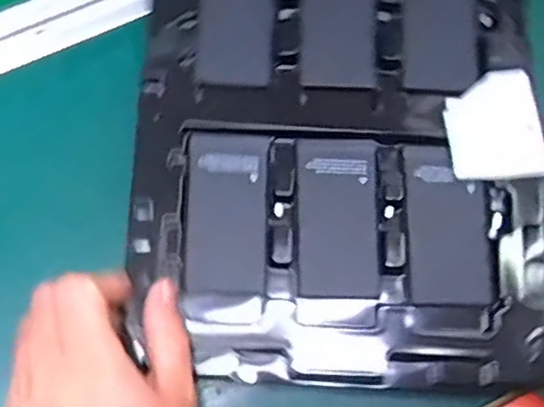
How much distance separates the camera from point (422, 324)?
0.349m

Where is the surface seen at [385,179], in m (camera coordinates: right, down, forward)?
(0.061, -0.013, 0.372)

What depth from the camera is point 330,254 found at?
0.358 m

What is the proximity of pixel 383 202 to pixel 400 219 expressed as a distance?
0.013 meters

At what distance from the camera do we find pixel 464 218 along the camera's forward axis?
0.366m

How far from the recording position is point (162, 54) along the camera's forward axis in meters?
0.385

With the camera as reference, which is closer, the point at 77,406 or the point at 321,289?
the point at 77,406

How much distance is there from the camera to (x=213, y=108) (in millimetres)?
377

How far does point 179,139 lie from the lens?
369mm

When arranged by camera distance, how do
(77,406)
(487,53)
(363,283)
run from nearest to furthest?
(77,406)
(363,283)
(487,53)

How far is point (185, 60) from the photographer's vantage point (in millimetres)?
385

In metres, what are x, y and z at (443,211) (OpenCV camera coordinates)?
(0.091, 0.005, 0.369)

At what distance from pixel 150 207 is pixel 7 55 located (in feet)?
0.498

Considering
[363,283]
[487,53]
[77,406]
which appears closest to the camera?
[77,406]

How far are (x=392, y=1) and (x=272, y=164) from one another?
0.121 metres

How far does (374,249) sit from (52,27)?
23.5 cm

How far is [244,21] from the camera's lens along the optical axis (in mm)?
390

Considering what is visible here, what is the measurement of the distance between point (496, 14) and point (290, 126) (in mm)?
144

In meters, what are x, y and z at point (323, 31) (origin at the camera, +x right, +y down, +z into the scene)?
(0.029, -0.097, 0.388)

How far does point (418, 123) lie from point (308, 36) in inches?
3.09

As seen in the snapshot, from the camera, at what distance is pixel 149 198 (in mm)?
354

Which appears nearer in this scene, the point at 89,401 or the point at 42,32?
the point at 89,401
